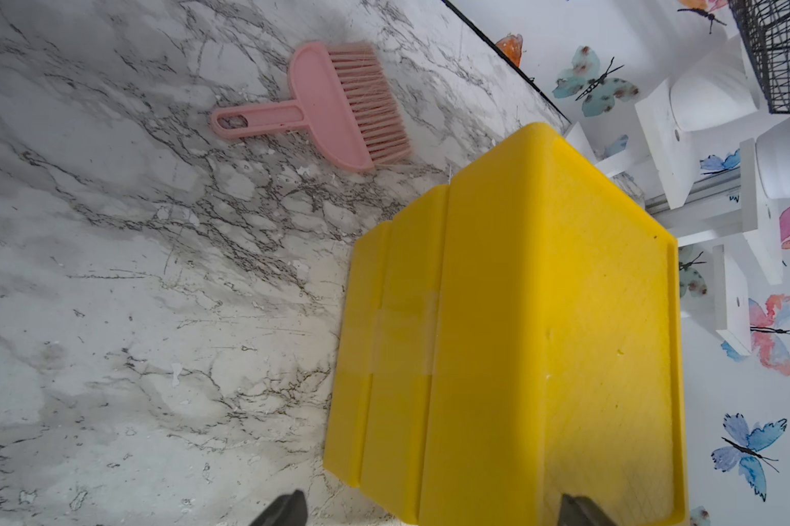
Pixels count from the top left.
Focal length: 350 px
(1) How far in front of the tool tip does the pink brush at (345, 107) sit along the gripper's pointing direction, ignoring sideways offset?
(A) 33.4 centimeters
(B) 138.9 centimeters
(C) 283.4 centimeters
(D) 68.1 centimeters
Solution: A
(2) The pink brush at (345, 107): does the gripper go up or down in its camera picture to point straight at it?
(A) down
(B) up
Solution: B
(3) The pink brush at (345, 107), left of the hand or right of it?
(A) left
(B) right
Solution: A
